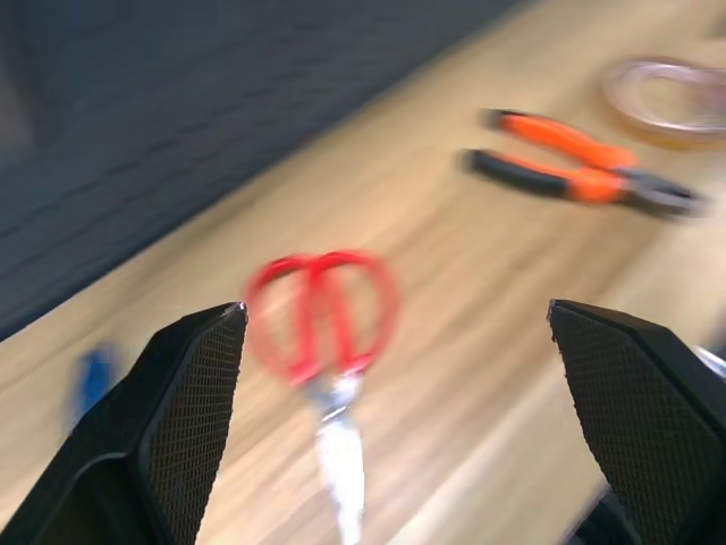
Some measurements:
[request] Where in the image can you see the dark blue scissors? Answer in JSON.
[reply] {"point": null}
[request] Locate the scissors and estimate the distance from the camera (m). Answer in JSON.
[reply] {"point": [323, 312], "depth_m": 0.28}
